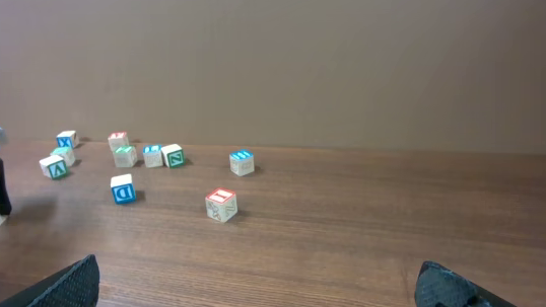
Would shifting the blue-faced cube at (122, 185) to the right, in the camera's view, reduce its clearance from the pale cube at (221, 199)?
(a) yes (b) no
a
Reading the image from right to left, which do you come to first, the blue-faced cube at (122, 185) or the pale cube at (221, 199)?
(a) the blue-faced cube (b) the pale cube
b
